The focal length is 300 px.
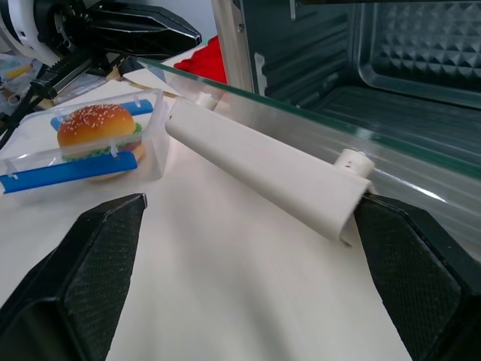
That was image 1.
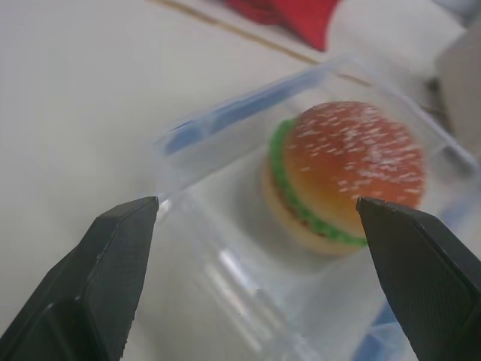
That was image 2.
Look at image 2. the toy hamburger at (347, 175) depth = 144 mm
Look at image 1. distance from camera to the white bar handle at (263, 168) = 117 mm
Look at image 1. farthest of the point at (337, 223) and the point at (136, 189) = the point at (136, 189)
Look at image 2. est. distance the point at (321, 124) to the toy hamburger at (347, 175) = 33 mm
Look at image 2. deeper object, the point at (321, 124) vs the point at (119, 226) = the point at (321, 124)
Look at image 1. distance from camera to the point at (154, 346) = 188 mm
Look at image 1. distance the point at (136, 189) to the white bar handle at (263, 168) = 252 mm
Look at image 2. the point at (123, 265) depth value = 70 mm
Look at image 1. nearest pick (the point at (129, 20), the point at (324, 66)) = the point at (129, 20)
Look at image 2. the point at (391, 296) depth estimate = 82 mm
